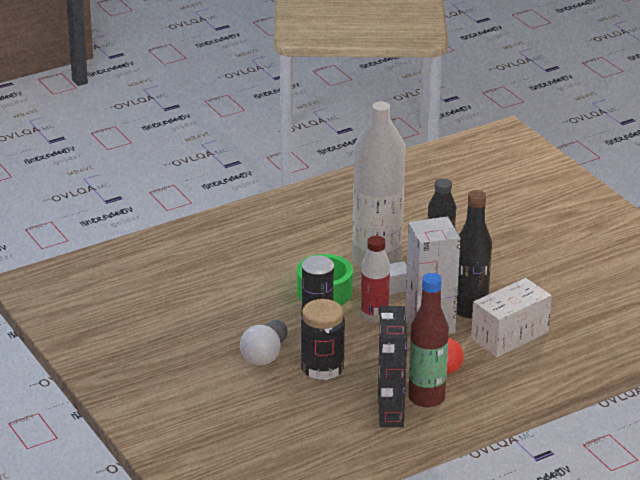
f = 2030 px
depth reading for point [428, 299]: 10.3 ft
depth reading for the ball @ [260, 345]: 10.8 ft
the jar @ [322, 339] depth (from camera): 10.7 ft
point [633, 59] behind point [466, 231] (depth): 8.6 ft
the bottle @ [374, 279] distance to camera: 11.1 ft
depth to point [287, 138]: 17.1 ft
